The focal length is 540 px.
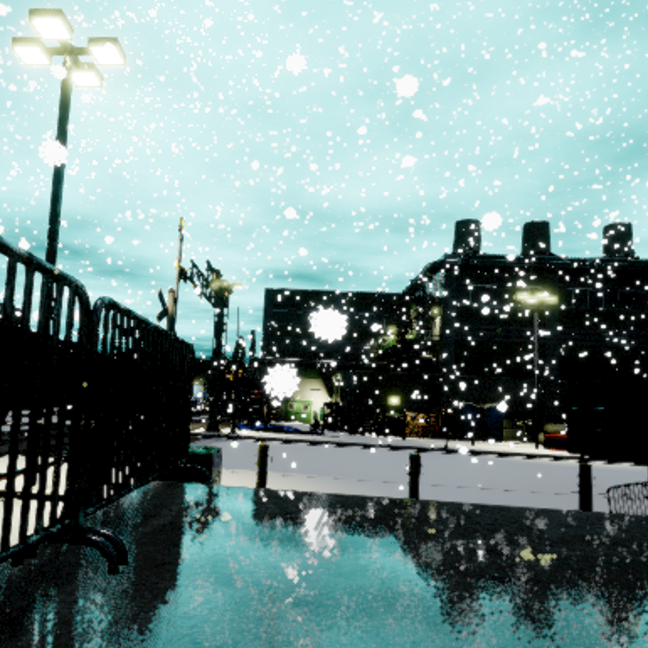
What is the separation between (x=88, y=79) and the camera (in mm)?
12939

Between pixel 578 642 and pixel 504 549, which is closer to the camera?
pixel 578 642

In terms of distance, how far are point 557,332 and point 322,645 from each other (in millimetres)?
48080

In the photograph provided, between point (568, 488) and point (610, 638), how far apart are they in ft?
62.6

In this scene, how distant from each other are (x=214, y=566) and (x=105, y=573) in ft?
1.28

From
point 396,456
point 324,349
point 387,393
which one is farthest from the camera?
point 324,349

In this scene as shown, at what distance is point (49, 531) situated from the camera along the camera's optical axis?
1567mm

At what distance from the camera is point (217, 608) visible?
1.50 metres

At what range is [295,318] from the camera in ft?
202

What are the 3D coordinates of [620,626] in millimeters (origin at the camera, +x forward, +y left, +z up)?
(1687, -869, -912)

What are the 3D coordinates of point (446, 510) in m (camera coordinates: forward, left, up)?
(3.39, -0.74, -1.17)

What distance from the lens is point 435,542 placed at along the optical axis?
2.54 meters

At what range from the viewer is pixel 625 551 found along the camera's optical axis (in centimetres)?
270

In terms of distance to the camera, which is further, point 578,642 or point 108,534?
point 108,534

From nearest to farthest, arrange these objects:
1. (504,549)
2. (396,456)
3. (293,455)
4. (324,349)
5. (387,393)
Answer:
1. (504,549)
2. (293,455)
3. (396,456)
4. (387,393)
5. (324,349)

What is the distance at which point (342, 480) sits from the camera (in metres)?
14.8

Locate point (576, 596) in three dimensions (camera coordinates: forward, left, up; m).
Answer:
(1.94, -0.86, -0.95)

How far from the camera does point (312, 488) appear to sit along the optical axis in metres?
12.9

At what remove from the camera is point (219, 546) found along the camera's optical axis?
7.07 ft

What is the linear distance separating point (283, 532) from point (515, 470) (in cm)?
2337

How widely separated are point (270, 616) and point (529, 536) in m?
1.83

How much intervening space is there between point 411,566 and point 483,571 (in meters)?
0.28

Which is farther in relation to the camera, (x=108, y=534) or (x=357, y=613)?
(x=108, y=534)
